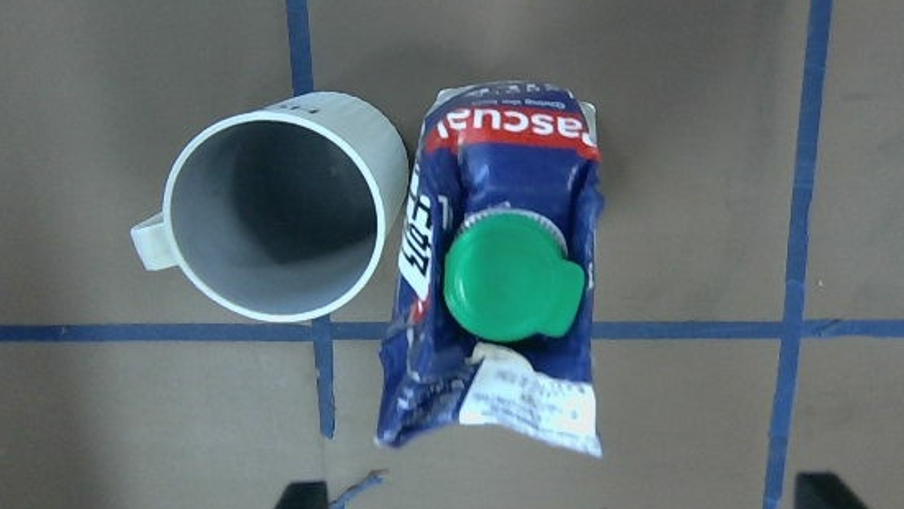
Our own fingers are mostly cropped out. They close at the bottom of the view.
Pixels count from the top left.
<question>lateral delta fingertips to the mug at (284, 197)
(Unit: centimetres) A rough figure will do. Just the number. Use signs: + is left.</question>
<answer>+12</answer>
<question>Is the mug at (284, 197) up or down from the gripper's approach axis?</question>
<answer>up</answer>
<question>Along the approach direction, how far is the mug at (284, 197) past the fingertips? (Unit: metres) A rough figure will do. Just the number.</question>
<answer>0.22</answer>
